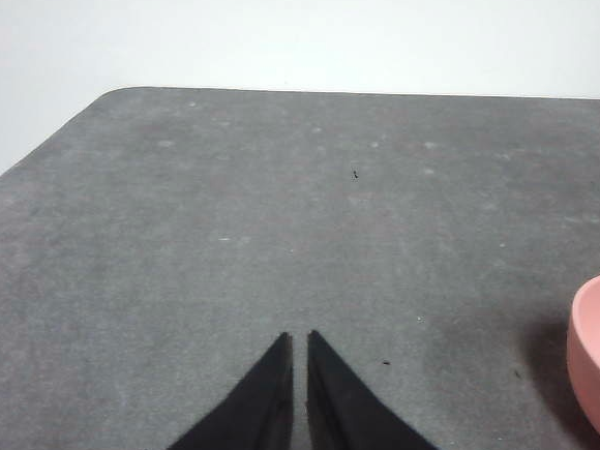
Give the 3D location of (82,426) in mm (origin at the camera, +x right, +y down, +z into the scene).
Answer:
(-109, 102, 236)

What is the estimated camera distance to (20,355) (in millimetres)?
274

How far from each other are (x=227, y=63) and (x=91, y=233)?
393 millimetres

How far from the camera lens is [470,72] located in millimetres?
686

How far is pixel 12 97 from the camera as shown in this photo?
71.6 centimetres

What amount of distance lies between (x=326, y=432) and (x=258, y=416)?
0.049 ft

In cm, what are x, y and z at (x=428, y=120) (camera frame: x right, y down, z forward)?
(16.9, -13.7, 61.9)

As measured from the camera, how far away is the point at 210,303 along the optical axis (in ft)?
1.03

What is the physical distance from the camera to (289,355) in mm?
111

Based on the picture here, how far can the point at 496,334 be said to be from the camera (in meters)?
0.29

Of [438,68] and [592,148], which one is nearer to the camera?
[592,148]

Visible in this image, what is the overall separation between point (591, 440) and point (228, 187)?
33.9 centimetres

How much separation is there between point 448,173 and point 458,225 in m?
0.10

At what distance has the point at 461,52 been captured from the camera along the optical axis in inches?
26.43

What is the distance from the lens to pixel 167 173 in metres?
0.48

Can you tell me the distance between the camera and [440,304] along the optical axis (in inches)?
12.49

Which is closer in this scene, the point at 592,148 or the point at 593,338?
the point at 593,338

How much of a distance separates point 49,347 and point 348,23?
0.56 meters

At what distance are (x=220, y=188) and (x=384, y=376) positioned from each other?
0.25m

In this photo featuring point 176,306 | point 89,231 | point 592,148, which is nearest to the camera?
point 176,306

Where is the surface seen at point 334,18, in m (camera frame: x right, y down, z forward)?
(0.047, -0.284, 0.651)

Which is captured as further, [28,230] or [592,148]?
[592,148]

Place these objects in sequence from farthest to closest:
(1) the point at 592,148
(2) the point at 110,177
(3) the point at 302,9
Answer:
(3) the point at 302,9
(1) the point at 592,148
(2) the point at 110,177
